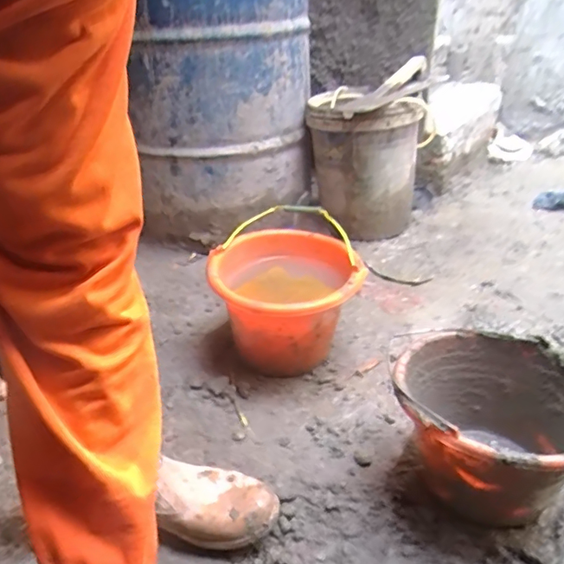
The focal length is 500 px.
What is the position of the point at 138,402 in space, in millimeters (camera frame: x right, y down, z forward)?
(-90, 76, 314)

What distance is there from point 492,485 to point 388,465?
0.668 ft

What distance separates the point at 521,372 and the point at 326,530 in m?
0.337

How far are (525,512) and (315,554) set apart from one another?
256 mm

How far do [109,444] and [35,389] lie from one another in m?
0.054

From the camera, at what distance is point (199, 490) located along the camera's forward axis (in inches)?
24.69

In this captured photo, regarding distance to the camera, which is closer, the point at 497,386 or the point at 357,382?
the point at 497,386

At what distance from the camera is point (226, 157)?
1.278 metres

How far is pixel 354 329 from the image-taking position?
41.46 inches

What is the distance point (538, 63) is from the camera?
1.753m

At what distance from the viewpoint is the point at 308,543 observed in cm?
63.5

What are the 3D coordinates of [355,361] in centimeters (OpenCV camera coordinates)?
(14.1, 15.1, 96.0)

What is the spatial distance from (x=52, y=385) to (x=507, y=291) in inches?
43.08

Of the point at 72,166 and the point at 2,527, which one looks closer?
the point at 72,166

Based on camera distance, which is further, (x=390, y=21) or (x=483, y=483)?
(x=390, y=21)

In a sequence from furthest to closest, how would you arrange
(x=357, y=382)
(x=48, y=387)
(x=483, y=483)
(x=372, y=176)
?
(x=372, y=176) > (x=357, y=382) > (x=483, y=483) > (x=48, y=387)

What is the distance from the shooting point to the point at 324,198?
1.450m

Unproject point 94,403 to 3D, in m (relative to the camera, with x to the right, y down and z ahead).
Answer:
(-0.108, 0.070, 0.288)

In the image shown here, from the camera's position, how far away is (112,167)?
0.269 m

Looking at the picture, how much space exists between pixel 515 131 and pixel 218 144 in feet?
4.647

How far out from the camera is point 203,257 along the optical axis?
4.552ft

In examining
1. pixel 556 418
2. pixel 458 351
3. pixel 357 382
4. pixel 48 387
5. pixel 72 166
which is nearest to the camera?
pixel 72 166

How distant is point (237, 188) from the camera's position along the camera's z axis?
1.320 meters
